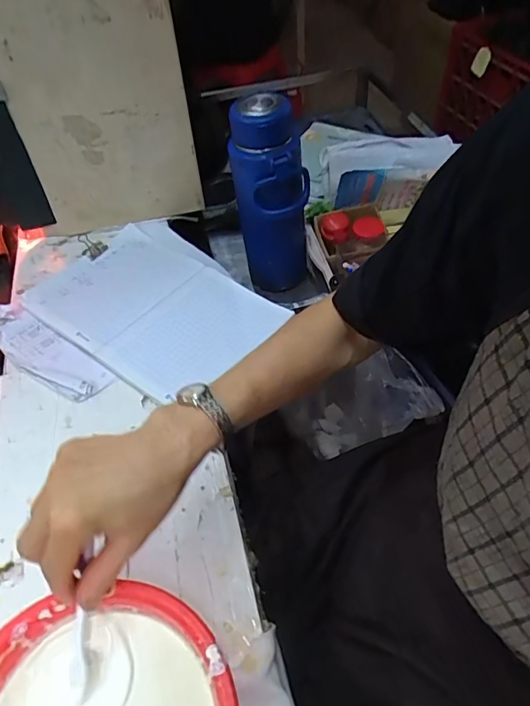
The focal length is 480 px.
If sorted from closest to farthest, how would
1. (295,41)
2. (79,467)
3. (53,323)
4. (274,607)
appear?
(79,467) < (274,607) < (53,323) < (295,41)

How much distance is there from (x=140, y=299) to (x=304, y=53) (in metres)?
2.421

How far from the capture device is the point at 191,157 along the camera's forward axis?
704mm

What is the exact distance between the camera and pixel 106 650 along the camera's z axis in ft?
1.174

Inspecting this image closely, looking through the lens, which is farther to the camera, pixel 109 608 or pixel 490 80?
pixel 490 80

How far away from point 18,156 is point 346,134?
0.717 metres

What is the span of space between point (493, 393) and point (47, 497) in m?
0.280

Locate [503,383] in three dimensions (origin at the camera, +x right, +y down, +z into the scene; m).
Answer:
(0.130, 0.017, 0.264)

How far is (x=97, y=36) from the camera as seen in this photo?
53.7cm

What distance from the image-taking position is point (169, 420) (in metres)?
0.354

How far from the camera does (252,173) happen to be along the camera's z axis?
0.627 metres

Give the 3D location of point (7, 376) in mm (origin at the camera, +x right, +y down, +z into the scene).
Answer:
(-307, 28, 575)

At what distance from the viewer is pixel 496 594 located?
0.294m

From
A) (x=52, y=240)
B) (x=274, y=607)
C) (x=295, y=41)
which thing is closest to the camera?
(x=274, y=607)

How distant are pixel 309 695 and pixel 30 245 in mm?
706

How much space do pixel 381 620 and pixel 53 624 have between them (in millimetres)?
286

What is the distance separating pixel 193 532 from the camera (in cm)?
45.3

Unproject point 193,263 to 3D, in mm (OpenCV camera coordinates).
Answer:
(-102, -127, 690)

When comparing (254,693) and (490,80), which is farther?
(490,80)

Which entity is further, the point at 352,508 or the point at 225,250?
the point at 225,250

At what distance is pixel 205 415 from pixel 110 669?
0.196 metres

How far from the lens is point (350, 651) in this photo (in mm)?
447

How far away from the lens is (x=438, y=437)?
1.683 ft
